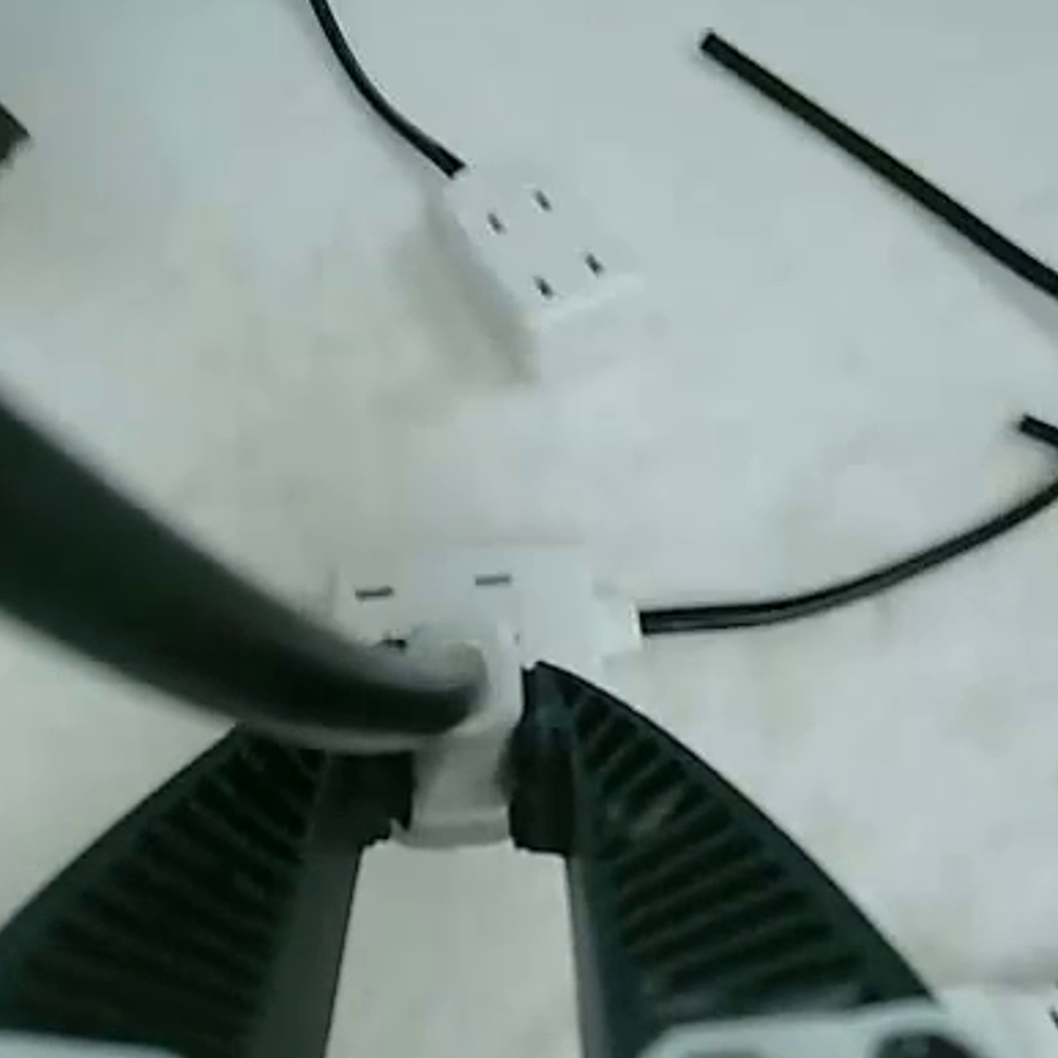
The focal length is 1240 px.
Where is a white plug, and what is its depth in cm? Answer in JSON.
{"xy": [556, 277], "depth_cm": 26.4}
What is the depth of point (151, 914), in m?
0.09
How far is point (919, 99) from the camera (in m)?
0.31
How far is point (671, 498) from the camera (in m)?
0.26
